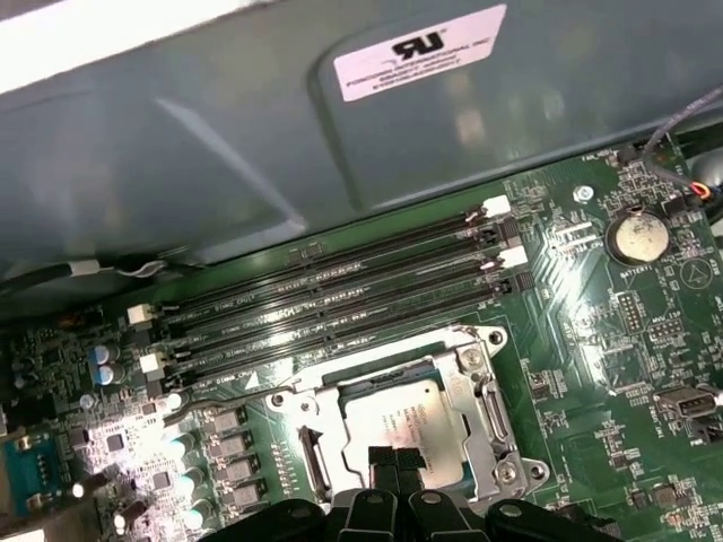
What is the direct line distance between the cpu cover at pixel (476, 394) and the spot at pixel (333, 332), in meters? Roughly 0.062 m in a straight line.
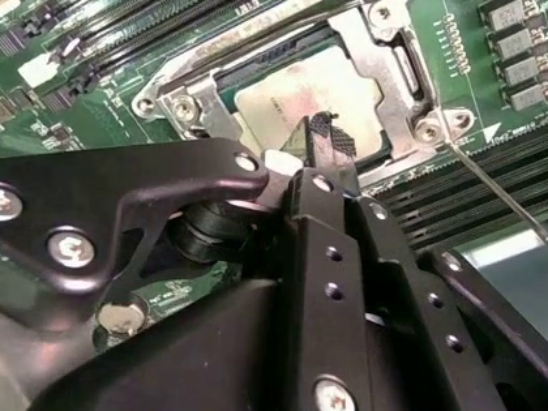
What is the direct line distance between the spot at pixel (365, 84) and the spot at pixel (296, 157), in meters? Roughly 0.035 m in a straight line.
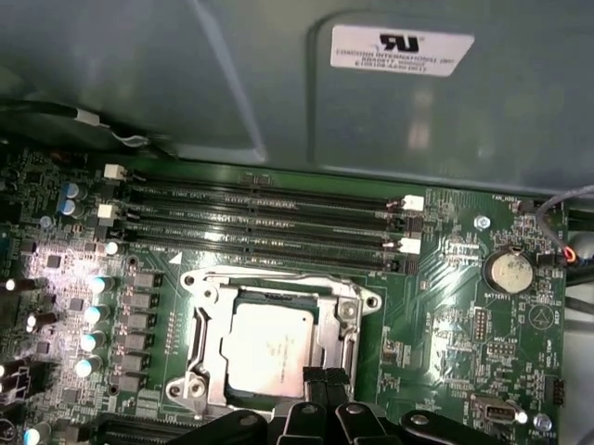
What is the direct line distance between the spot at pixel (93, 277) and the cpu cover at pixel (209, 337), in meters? Roughly 0.071 m in a straight line.
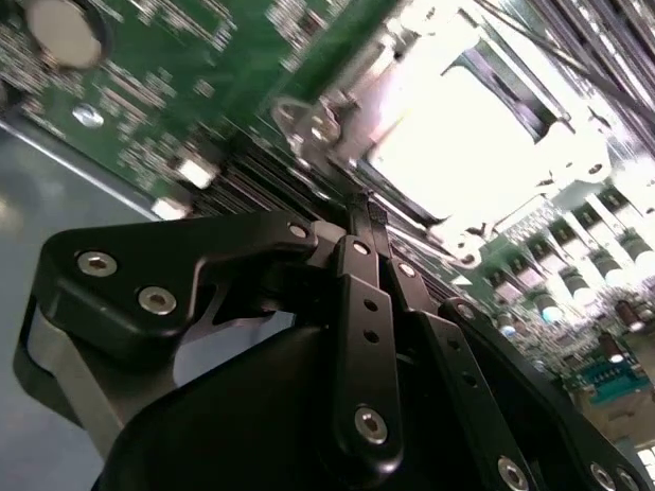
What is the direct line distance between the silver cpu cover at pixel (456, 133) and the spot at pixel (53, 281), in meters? Roughly 0.116 m in a straight line.
